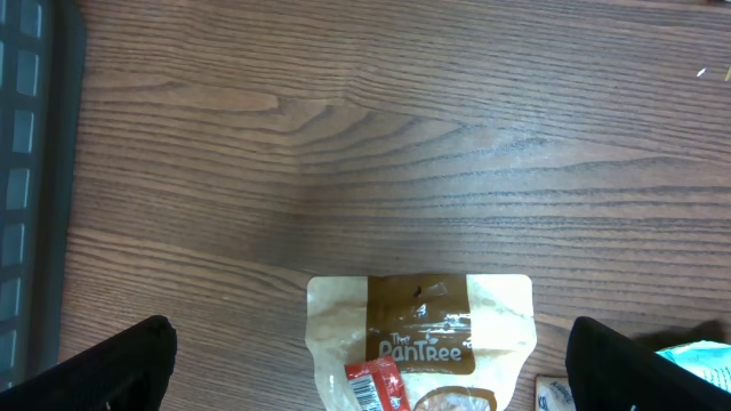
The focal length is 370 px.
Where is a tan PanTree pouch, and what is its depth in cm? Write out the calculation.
Position in the image: (442, 321)
Edge pixels: (306, 342), (535, 342)
Size in pixels = 535 − 306 = 229 px
Physical size ≈ 15.5 cm
Distance from the camera = focal length × physical size ÷ size in pixels = 370 × 15.5 ÷ 229 = 25.0 cm
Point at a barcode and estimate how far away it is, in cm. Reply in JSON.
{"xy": [361, 384], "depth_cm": 23.9}
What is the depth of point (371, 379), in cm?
23.8
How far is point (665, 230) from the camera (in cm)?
24.3
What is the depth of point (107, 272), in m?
0.29
